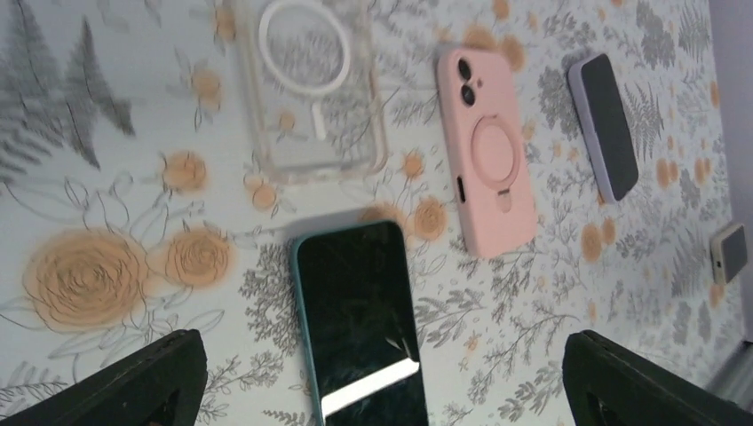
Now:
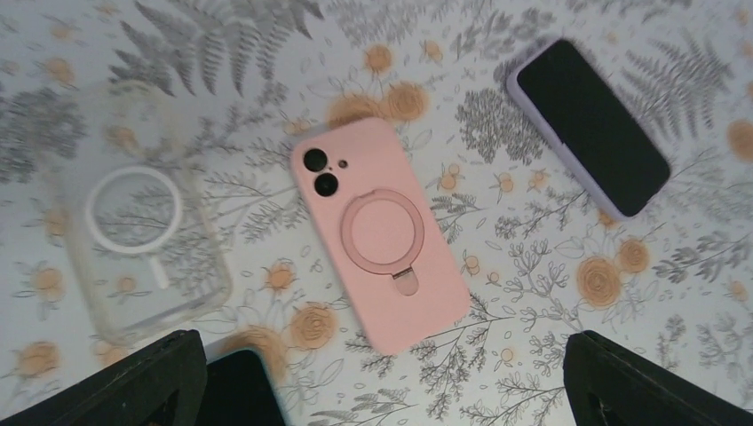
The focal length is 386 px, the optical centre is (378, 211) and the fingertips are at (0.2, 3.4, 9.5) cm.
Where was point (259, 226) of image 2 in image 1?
[404, 113]
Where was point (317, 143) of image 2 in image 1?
[466, 56]
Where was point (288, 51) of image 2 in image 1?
out of view
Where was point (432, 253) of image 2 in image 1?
[521, 183]
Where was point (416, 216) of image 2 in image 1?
[516, 150]
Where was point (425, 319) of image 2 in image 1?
[510, 236]
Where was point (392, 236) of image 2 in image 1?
[500, 159]
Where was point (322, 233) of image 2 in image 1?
[458, 137]
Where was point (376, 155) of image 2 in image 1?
[500, 87]
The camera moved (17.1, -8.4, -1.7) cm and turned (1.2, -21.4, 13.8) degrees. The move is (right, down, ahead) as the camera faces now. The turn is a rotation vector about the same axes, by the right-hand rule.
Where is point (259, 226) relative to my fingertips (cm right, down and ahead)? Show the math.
Match in image 1: (404, 113)
Lens distortion: small
Corrected for the turn = (404, 113) rotated by (-1.2, 21.4, -13.8) degrees = (531, 91)
Parallax in x = 531 - 259 = 272 px
Pixels from centre = 531 - 378 = 153 px
Depth = (focal length * move right - pixels from centre * move ahead) / parallax = (386 * 17.1 - 153 * (-1.7)) / 272 = (6600.6 - (-260.1)) / 272 = 6860.7 / 272 = 25.2 cm
Right of the camera = (x - centre x) * depth / focal length = (259 - 378) * 25.2 / 386 = -7.8 cm
Down from the camera = (y - centre y) * depth / focal length = (226 - 211) * 25.2 / 386 = 1.0 cm
Offset = (right, down, depth) - fingertips = (-7.8, 1.0, 25.2) - (0.2, 3.4, 9.5) = (-8.0, -2.4, 15.7) cm
Is that point where the fingertips would close? no
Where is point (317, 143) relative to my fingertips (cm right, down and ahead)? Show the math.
Match in image 1: (466, 56)
Lens distortion: small
Corrected for the turn = (466, 56) rotated by (-1.2, 21.4, -13.8) degrees = (589, 5)
Parallax in x = 589 - 317 = 272 px
Pixels from centre = 589 - 378 = 211 px
Depth = (focal length * move right - pixels from centre * move ahead) / parallax = (386 * 17.1 - 211 * (-1.7)) / 272 = (6600.6 - (-358.7)) / 272 = 6959.3 / 272 = 25.6 cm
Right of the camera = (x - centre x) * depth / focal length = (317 - 378) * 25.6 / 386 = -4.0 cm
Down from the camera = (y - centre y) * depth / focal length = (143 - 211) * 25.6 / 386 = -4.5 cm
Offset = (right, down, depth) - fingertips = (-4.0, -4.5, 25.6) - (0.2, 3.4, 9.5) = (-4.2, -7.9, 16.1) cm
Is that point where the fingertips would close? no
